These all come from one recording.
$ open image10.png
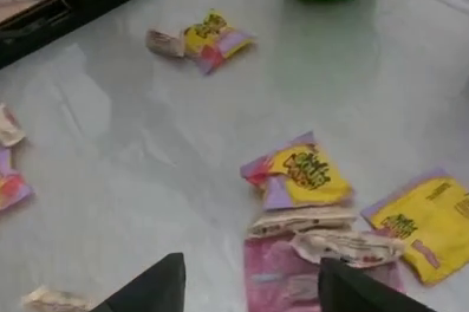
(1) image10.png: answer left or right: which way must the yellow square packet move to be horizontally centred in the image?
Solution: left
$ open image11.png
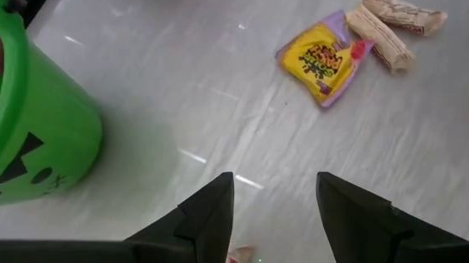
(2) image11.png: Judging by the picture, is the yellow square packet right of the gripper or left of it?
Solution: right
